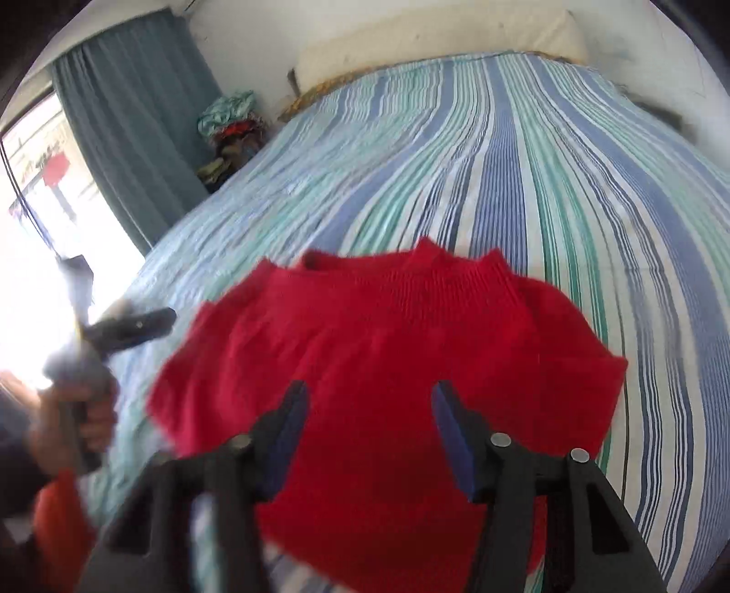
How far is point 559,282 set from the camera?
0.563ft

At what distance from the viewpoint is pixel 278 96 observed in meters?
1.445

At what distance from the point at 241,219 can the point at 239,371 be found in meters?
0.456

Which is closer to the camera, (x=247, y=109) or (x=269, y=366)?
(x=269, y=366)

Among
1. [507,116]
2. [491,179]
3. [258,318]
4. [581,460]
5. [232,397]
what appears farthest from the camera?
[507,116]

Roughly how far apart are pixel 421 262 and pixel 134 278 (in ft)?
3.395

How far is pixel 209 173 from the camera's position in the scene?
5.027ft

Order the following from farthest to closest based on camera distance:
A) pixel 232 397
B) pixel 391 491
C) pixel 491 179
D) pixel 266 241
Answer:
pixel 266 241 > pixel 491 179 > pixel 232 397 > pixel 391 491

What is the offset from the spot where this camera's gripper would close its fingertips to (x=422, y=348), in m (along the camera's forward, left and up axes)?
(0.043, -0.033, 0.013)

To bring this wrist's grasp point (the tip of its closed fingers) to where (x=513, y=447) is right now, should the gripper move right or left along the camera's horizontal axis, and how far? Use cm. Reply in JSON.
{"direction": "right", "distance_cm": 4.2}

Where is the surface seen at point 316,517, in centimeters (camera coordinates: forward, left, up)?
(11.8, 2.8, -11.0)

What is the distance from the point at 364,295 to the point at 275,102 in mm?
2046

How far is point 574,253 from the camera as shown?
0.591ft

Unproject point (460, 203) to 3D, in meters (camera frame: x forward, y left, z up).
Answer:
(0.273, -0.099, 0.116)

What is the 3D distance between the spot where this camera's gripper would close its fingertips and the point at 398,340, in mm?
57

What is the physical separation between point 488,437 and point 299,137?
1278mm

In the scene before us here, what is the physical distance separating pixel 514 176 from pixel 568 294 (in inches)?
7.69

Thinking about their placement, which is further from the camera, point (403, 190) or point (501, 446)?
point (403, 190)

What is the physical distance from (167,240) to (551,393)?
116.6cm

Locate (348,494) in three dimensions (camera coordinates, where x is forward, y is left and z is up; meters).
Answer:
(0.124, 0.011, -0.097)

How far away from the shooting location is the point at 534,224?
8.48 inches

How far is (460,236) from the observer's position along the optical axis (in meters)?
0.239

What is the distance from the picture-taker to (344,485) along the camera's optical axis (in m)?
0.128

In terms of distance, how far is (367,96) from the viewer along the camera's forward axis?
0.962 meters

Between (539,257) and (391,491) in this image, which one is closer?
(391,491)

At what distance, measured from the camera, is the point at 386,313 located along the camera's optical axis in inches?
7.99

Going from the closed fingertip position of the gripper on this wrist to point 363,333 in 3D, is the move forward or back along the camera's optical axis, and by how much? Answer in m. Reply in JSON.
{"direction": "forward", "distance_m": 0.065}
